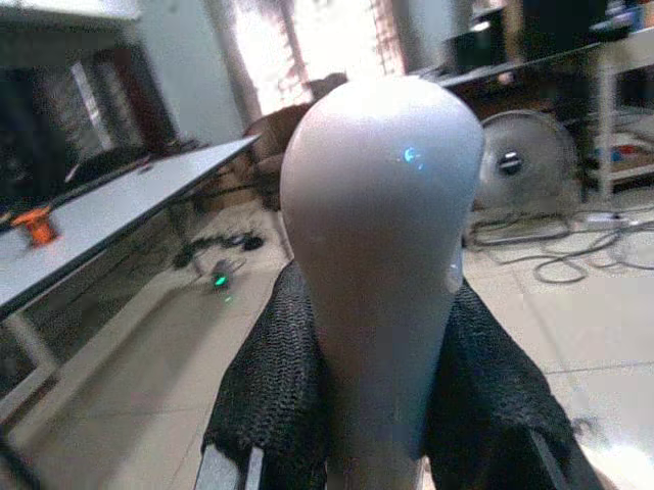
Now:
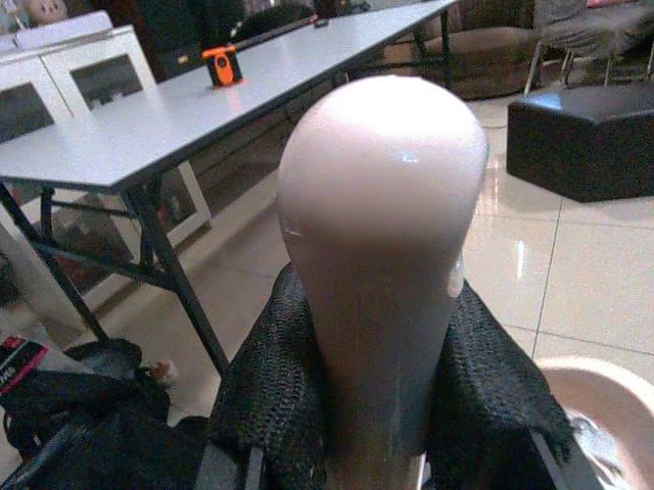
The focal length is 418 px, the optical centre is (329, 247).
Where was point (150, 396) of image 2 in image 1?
out of view
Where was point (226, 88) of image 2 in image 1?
[43, 246]
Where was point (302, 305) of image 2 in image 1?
on the gripper
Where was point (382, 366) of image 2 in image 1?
on the gripper
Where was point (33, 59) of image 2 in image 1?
out of view
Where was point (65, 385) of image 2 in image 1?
out of view
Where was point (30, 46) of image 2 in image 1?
out of view
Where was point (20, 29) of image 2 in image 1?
out of view
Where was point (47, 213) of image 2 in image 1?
out of view
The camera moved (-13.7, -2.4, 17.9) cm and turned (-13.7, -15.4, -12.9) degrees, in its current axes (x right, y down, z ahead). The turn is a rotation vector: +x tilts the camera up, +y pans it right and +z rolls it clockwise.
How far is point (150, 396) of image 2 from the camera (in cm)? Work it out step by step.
Match in image 1: out of view, so can't triangulate
Depth by eye ≈ 100.0 cm
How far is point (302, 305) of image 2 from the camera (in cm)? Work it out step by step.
Match in image 1: it moves with the camera, so can't triangulate
Depth by eye ≈ 7.0 cm
